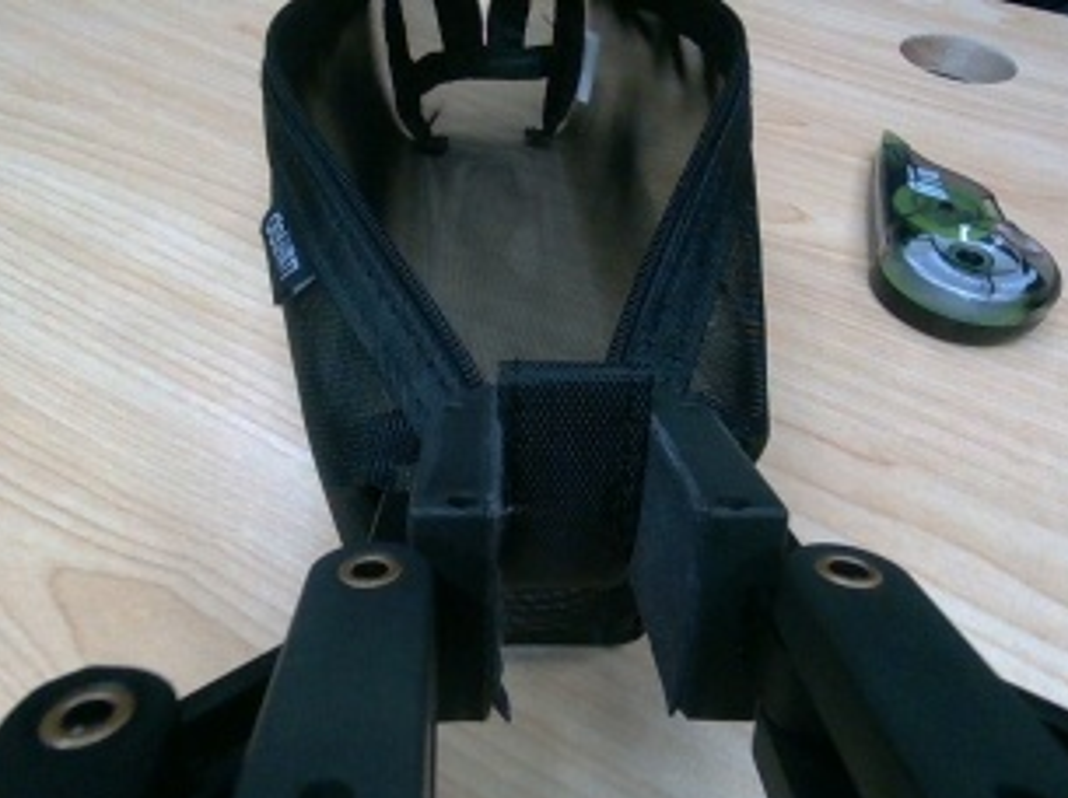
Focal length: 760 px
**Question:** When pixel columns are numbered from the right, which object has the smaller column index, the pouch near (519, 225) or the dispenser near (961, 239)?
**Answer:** the dispenser

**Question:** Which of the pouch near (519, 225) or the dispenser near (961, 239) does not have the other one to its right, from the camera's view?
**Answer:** the dispenser

